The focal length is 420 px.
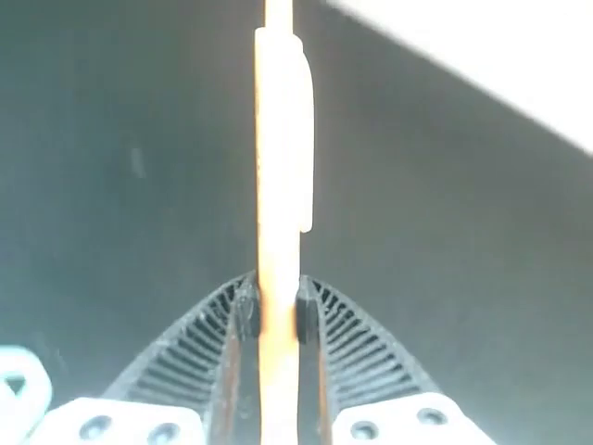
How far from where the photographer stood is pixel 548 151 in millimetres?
343

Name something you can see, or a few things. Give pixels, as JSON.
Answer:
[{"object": "orange pen", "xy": [279, 167]}]

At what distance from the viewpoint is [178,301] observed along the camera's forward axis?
0.252m

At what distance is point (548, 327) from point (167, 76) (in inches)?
12.73

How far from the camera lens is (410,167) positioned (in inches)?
12.34

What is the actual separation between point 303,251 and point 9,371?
0.578ft

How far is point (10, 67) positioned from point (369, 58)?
0.254 m

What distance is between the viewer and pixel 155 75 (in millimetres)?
294

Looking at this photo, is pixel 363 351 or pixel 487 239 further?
pixel 487 239

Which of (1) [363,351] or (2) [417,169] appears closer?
(1) [363,351]

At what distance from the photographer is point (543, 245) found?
31.7cm

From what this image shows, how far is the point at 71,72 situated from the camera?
28.3 centimetres

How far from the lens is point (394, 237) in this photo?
294 mm

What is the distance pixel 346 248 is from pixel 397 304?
0.050 meters

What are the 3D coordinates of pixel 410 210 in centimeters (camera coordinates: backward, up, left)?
(-30.3, 0.9, -7.5)

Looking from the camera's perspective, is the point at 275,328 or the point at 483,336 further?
the point at 483,336

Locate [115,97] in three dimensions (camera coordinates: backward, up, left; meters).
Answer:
(-0.284, 0.085, 0.130)

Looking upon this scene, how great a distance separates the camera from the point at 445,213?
30.8 cm
